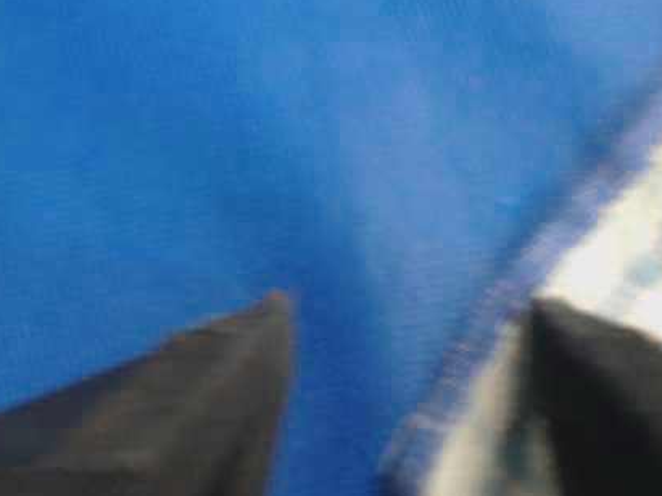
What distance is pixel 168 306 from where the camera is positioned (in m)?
0.157

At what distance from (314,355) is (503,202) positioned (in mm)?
39

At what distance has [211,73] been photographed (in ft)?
0.553

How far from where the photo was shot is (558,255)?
16.0 cm

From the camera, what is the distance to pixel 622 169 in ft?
0.537

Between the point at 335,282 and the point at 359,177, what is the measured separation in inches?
0.69

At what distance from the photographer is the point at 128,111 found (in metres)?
0.166

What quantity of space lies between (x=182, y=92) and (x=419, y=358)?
57 mm

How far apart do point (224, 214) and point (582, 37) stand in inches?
2.59

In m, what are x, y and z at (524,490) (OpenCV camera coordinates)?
(0.029, 0.037, 0.152)

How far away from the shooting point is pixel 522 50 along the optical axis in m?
0.170

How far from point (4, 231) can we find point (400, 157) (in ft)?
0.206

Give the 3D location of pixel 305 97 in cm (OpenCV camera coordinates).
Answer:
(-0.4, -2.4, 16.7)

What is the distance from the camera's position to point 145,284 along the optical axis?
15.8 cm

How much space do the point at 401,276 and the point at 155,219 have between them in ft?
0.129

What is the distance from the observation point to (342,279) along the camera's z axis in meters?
0.158

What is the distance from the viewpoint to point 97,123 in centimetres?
16.6

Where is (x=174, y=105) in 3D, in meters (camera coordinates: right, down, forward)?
(-0.025, -0.023, 0.167)
